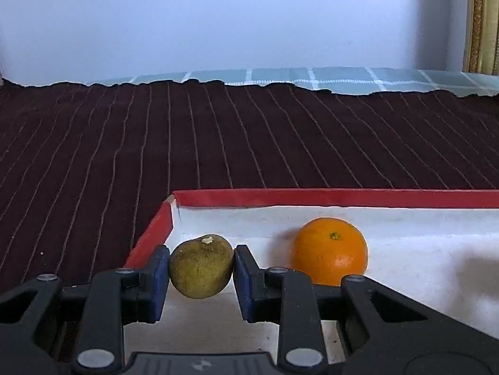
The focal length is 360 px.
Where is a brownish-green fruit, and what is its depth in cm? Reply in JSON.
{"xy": [202, 272], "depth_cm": 13.2}
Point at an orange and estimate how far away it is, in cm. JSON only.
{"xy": [328, 251], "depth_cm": 16.0}
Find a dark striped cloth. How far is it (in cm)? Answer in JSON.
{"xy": [156, 137], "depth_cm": 34.6}
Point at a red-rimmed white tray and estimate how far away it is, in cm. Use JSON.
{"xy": [346, 197], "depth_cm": 19.2}
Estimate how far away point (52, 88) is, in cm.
53.6
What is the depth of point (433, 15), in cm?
55.8
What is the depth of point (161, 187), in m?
0.276
